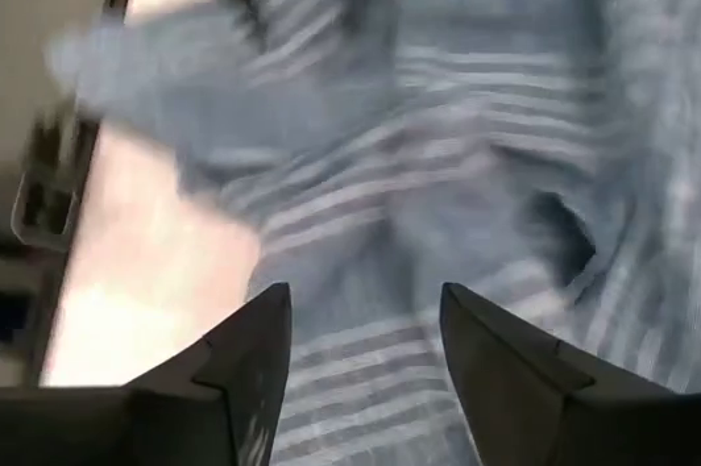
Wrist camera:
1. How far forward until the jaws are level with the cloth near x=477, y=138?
17.4 cm.
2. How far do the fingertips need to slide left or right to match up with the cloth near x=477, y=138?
Right: 8.5 cm.
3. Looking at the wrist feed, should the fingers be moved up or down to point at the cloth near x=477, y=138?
Up.
